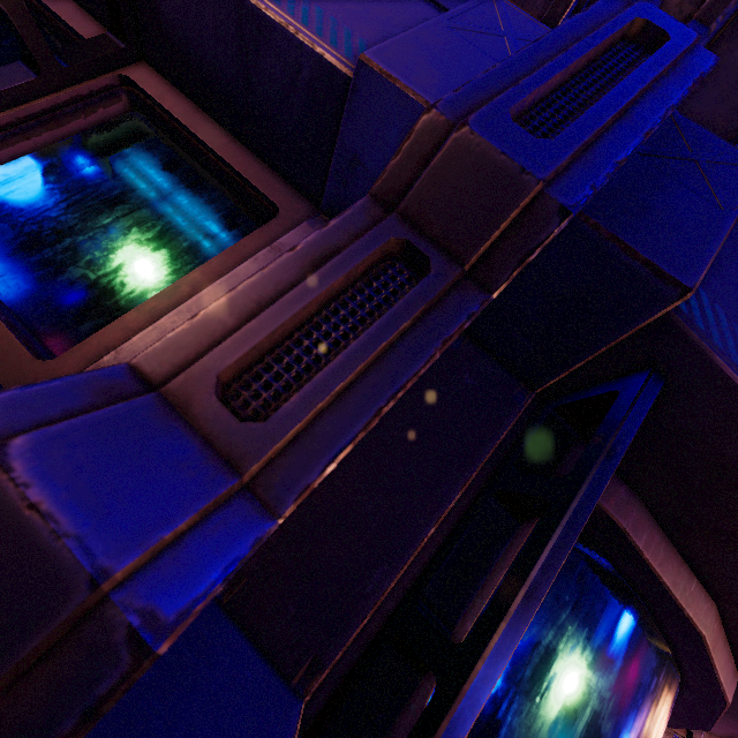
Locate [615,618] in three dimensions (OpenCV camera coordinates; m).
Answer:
(1.14, 1.15, 1.70)

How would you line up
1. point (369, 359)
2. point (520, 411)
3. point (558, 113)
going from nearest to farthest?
point (369, 359), point (558, 113), point (520, 411)

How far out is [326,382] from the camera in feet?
2.29

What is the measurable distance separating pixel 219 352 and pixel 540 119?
3.22 ft

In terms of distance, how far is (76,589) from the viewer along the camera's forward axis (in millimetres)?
402

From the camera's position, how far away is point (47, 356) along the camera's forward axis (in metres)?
1.41

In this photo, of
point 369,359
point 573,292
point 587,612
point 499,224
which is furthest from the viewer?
point 587,612

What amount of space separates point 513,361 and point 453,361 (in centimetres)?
22

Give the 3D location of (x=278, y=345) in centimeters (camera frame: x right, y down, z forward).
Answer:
(-19, -5, 78)

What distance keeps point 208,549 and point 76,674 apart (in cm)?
17

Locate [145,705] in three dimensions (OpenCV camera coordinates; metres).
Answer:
(-0.39, 0.59, 0.65)

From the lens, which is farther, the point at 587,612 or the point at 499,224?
the point at 587,612

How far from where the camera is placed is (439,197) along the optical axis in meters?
0.85

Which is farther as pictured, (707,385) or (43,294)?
(43,294)

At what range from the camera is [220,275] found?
5.06ft

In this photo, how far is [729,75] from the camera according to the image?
171 centimetres

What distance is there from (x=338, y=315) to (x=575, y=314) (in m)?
0.80

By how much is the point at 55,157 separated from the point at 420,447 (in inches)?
89.6

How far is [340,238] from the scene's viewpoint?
2.80 ft

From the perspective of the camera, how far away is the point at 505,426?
133 cm

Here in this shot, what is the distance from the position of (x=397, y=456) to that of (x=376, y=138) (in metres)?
1.08

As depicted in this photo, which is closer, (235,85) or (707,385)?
(707,385)

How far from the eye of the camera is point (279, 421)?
0.66 meters
